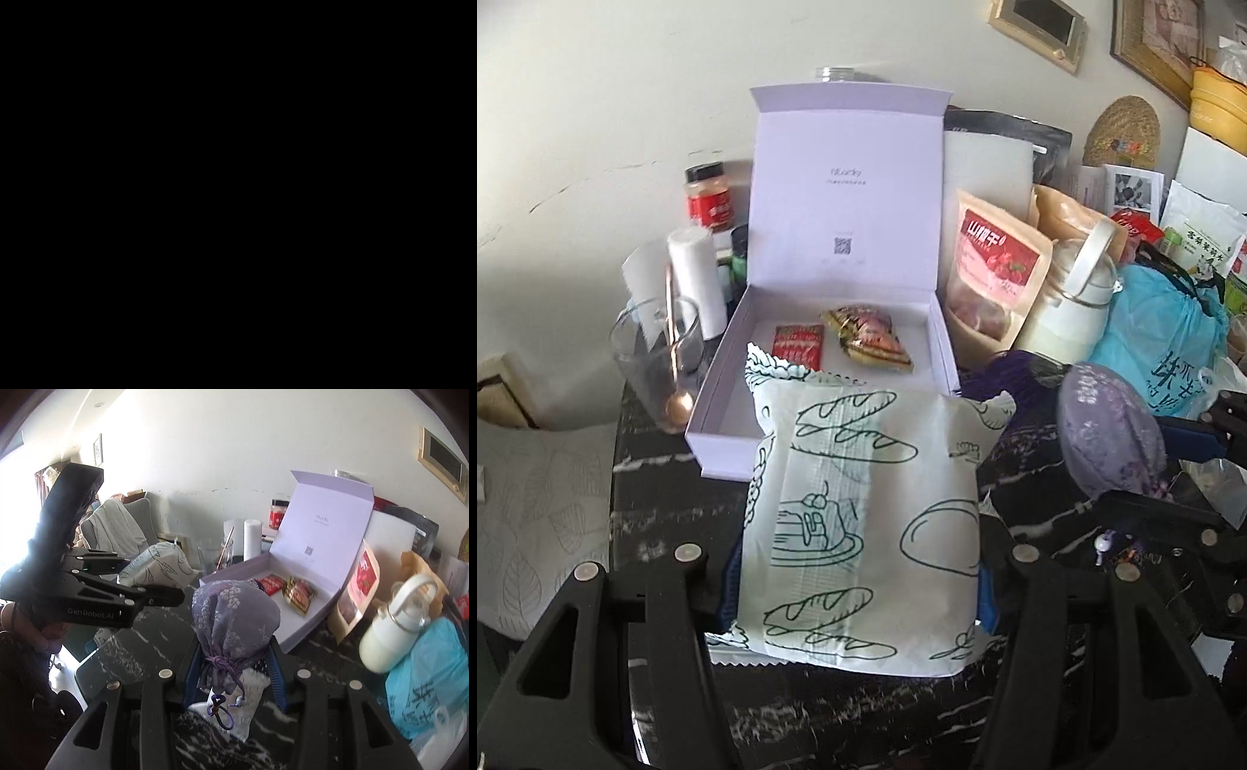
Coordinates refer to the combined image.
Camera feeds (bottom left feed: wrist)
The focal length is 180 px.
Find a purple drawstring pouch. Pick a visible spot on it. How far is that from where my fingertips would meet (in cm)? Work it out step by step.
Where the fingertips would meet: pixel (234, 641), depth ≈ 12.9 cm
Purple drawstring pouch: pixel (234, 621), depth ≈ 9.8 cm
Ahead = object depth - fingertip depth = 9.8 - 12.9 = -3.1 cm
Right of the fingertips ≈ 0.0 cm
Down from the fingertips ≈ -2.0 cm
Total distance = sqrt(ahead^2 + right^2 + down^2) = sqrt((-3.1)^2 + 0.0^2 + (-2.0)^2) = 3.7 cm
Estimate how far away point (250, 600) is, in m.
0.10
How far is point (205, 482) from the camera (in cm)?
71.8
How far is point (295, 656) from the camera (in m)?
0.29
